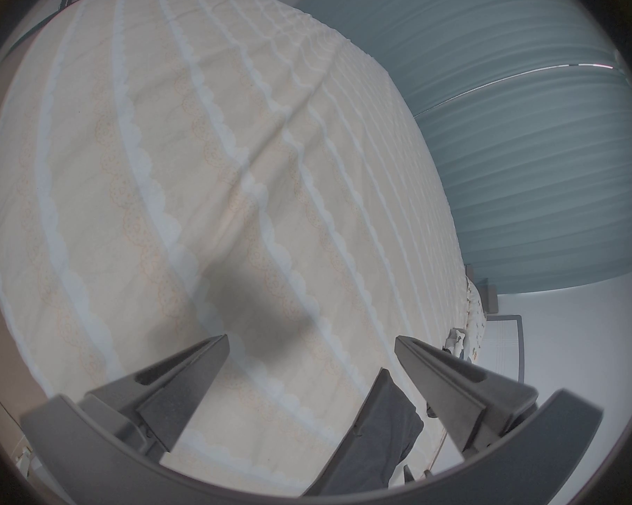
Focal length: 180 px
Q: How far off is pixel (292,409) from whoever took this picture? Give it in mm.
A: 138
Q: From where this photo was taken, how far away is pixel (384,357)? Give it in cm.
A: 25.2
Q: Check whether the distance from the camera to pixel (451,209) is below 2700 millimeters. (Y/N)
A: Y
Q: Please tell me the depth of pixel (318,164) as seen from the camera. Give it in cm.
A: 20.4
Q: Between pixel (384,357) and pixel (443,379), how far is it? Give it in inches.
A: 9.5
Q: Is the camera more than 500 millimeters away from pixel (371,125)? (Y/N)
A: N
